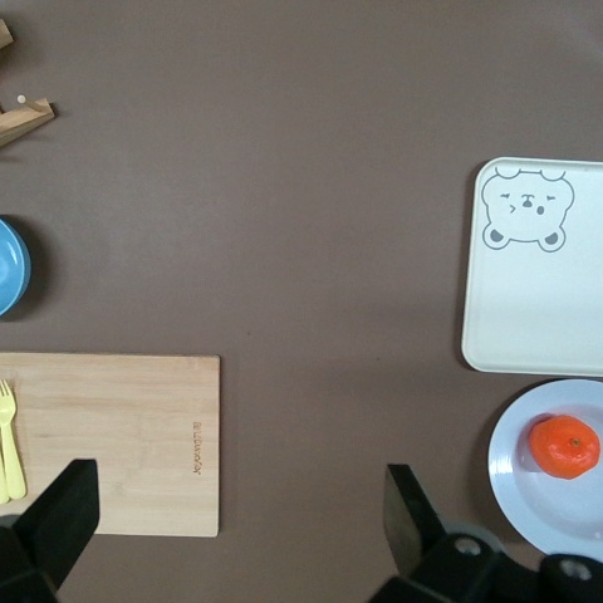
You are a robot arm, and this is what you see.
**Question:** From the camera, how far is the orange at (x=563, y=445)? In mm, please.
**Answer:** Depth: 594 millimeters.

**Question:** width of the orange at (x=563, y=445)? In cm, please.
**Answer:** About 7.9 centimeters across.

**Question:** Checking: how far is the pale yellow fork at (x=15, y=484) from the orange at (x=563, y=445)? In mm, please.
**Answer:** About 692 millimeters apart.

